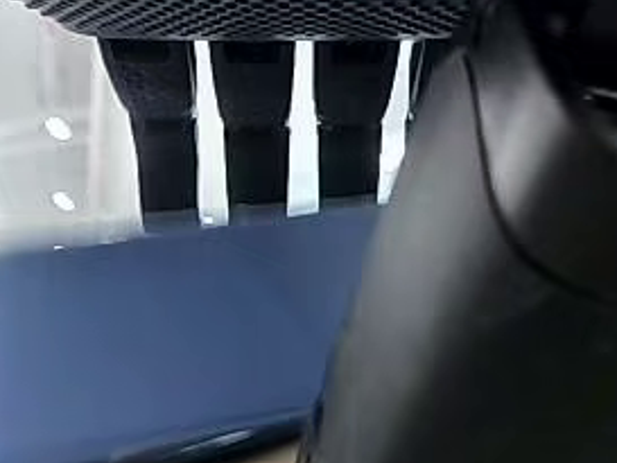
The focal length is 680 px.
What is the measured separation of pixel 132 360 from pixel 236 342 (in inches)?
0.64

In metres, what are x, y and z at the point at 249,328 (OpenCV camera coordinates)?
(-0.009, 0.015, 0.112)

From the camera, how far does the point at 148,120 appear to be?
14.3cm

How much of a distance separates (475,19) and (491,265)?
23mm

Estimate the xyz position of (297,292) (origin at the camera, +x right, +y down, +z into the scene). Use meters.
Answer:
(-0.002, 0.010, 0.115)

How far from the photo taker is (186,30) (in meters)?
0.090

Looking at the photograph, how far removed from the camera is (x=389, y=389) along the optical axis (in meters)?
0.074

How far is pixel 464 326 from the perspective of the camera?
0.214 ft

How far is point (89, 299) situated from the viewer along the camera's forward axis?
0.111m

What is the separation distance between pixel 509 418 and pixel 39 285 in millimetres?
75

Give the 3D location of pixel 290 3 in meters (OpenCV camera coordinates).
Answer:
(-0.002, -0.027, 0.080)

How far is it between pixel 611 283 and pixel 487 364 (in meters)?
0.014

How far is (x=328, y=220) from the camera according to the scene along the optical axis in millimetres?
118

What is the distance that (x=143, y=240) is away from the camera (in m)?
0.114

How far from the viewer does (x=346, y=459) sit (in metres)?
0.082

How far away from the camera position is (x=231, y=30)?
90 millimetres
